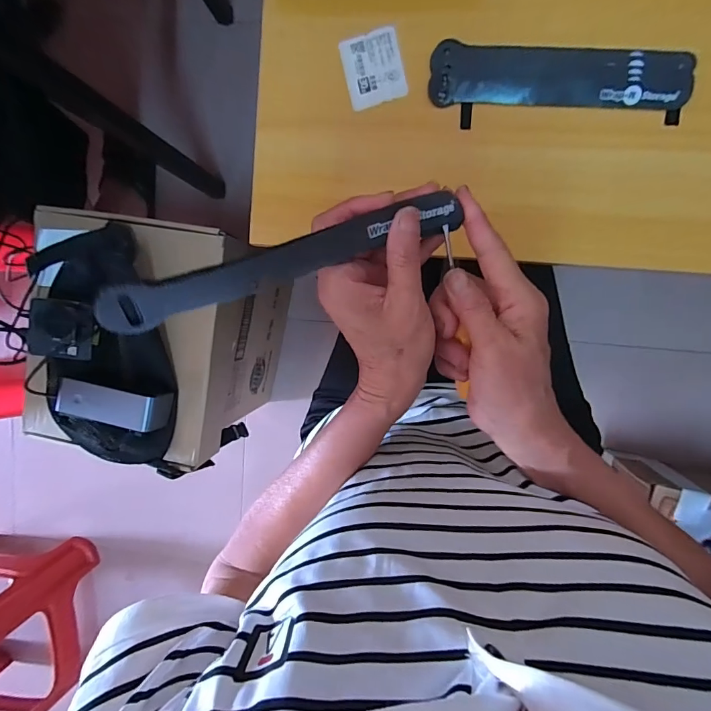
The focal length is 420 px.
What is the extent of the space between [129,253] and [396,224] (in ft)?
1.509

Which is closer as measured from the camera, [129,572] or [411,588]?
[411,588]

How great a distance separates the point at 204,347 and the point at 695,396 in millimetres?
941

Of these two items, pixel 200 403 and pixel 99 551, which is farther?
pixel 99 551

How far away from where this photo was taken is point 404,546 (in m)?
0.210

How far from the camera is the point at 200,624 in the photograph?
0.236 m

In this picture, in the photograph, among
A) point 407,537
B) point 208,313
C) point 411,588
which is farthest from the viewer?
point 208,313

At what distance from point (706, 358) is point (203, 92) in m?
1.160

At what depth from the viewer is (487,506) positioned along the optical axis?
24.2cm

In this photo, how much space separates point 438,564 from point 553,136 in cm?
34.4

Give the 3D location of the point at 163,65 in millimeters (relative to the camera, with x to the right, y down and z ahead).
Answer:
(-409, -618, 884)

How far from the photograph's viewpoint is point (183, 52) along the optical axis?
87.1 cm

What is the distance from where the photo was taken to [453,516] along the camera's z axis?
229 millimetres

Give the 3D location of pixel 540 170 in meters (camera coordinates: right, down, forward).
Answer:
(0.162, -0.162, 0.364)

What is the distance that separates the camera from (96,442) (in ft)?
1.766

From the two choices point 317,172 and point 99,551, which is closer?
point 317,172

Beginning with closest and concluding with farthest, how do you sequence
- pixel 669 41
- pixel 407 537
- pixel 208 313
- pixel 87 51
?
pixel 407 537 → pixel 669 41 → pixel 208 313 → pixel 87 51

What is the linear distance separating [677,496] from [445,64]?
2.351 feet

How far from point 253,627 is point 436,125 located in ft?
1.254

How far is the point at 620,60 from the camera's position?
0.329m

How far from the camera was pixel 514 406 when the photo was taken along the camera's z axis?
0.759 feet

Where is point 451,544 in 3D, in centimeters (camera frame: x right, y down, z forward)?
(4.8, 9.5, 20.9)

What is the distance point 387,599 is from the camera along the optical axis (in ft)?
0.607
